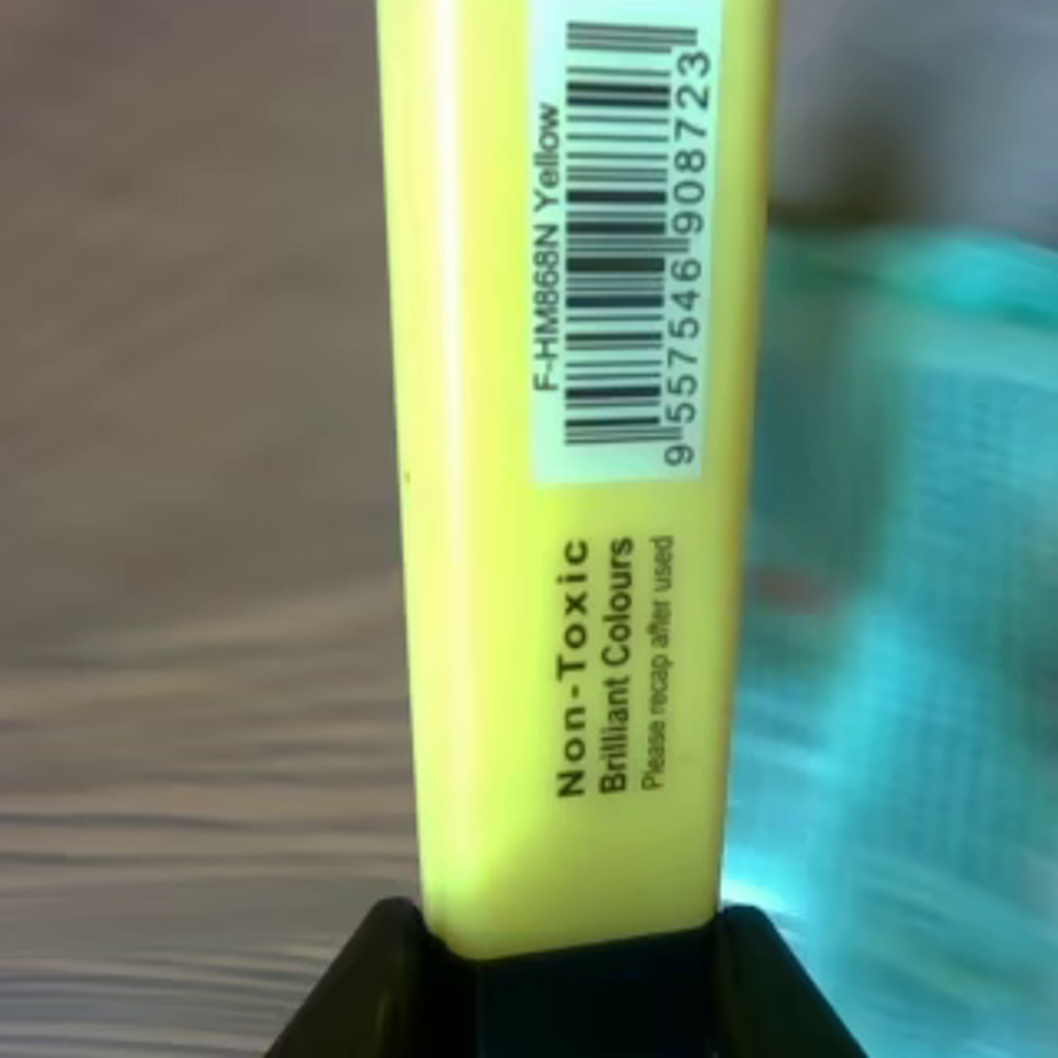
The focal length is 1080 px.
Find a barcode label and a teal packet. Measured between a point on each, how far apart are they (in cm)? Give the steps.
Barcode label: pixel (619, 41), depth: about 6.5 cm
Teal packet: pixel (1033, 405), depth: about 13.9 cm
Gap across the image: about 5.7 cm
Depth gap = 13.9 - 6.5 = 7.4 cm
Total distance = sqrt(gap across the image^2 + depth gap^2) = sqrt(5.7^2 + 7.4^2) = 9.3 cm
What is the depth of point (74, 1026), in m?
0.238
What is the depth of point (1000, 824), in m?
0.153
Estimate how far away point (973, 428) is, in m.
0.142
